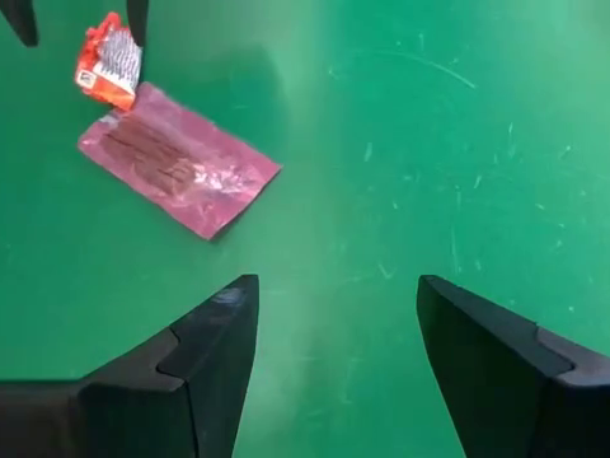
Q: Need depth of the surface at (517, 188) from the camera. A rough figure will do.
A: Roughly 22 centimetres.
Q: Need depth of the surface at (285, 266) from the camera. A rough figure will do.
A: Roughly 21 centimetres.
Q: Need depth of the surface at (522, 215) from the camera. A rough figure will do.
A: Roughly 21 centimetres.
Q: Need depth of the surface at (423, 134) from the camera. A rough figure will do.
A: Roughly 24 centimetres.
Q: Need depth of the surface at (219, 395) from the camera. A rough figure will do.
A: Roughly 7 centimetres.
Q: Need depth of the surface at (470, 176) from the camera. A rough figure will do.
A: Roughly 23 centimetres.
